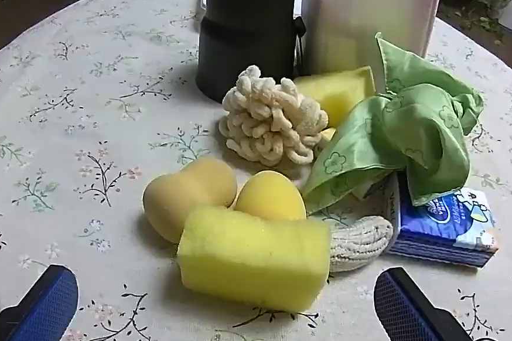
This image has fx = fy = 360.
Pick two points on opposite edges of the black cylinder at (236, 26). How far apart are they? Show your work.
Real span: about 7.3 cm
Opposite edges: (200, 24), (294, 30)
Apparent span = sqrt((294 - 200)^2 + (30 - 24)^2) = 94 px
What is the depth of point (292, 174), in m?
0.24
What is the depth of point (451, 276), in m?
0.19
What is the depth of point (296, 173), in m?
0.24
